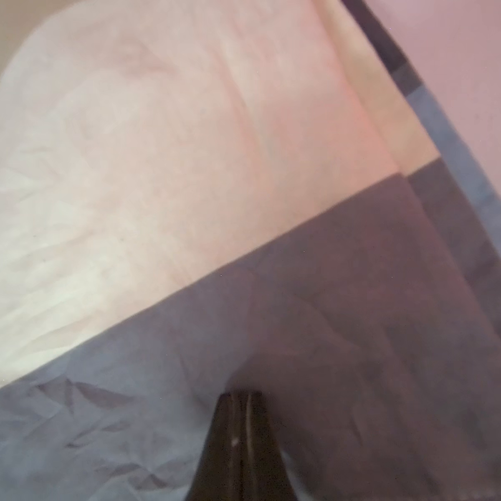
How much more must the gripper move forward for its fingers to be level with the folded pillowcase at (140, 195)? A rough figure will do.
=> Close to 0.03 m.
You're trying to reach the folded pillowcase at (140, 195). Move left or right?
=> It's left for the folded pillowcase at (140, 195).
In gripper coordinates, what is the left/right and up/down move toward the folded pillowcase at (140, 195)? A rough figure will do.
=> Move 0.04 m to the left and 0.06 m up.
